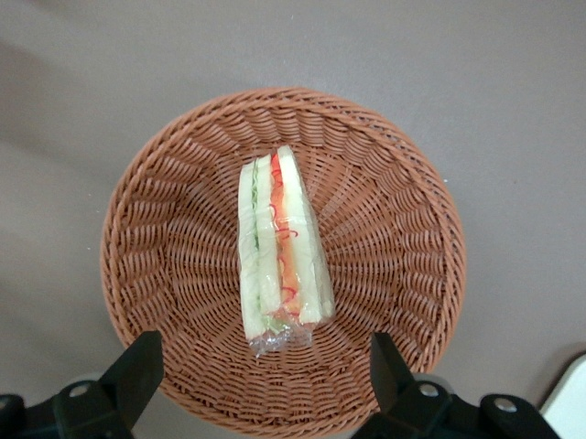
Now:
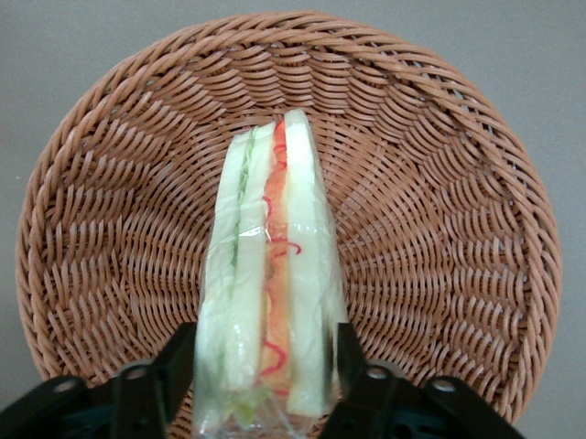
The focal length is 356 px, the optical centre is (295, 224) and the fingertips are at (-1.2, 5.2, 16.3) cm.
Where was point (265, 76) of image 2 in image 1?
[267, 125]
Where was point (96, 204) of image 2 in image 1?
[151, 213]
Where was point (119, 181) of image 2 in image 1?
[166, 196]
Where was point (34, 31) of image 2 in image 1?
[101, 92]
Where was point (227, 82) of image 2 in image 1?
[241, 129]
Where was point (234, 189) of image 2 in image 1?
[249, 201]
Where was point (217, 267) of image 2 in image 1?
[247, 249]
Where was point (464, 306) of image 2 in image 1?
[411, 279]
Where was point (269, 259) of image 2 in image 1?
[279, 241]
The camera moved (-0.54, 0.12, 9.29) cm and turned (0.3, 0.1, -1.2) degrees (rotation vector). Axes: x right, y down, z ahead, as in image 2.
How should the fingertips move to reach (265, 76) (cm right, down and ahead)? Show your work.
Same point in image 1: (267, 125)
Lens distortion: small
With the camera's turn undone = (267, 125) rotated by (-0.3, -0.1, 1.2) degrees = (268, 126)
Shift in y = 126 - 76 = 50 px
Pixels from centre = 126 - 224 = -98 px
Depth = (focal length · move down - pixels from centre · move ahead) / shift = (356 · 0.12 - (-98) · 9.29) / 50 = (42.72 - (-910.42)) / 50 = 953.14 / 50 = 19.1 cm
Right of the camera = (x - centre x) · depth / focal length = (265 - 295) · 19.1 / 356 = -1.6 cm
Down from the camera = (y - centre y) · depth / focal length = (76 - 224) · 19.1 / 356 = -7.9 cm
Offset = (right, down, depth) - fingertips = (-1.6, -7.9, 19.1) - (-1.2, 5.2, 16.3) = (-0.4, -13.1, 2.8) cm
Would the fingertips close on that exact spot? no
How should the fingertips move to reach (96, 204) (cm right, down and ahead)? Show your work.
Same point in image 1: (151, 213)
Lens distortion: small
With the camera's turn undone = (151, 213) rotated by (-0.3, -0.1, 1.2) degrees = (151, 212)
Shift in x = 151 - 96 = 55 px
Pixels from centre = 151 - 295 = -144 px
Depth = (focal length · move right - pixels from centre · move ahead) / shift = (356 · (-0.54) - (-144) · 9.29) / 55 = (-192.24 - (-1337.76)) / 55 = 1145.52 / 55 = 20.8 cm
Right of the camera = (x - centre x) · depth / focal length = (96 - 295) · 20.8 / 356 = -11.6 cm
Down from the camera = (y - centre y) · depth / focal length = (204 - 224) · 20.8 / 356 = -1.2 cm
Offset = (right, down, depth) - fingertips = (-11.6, -1.2, 20.8) - (-1.2, 5.2, 16.3) = (-10.4, -6.4, 4.5) cm
Would the fingertips close on that exact spot? no
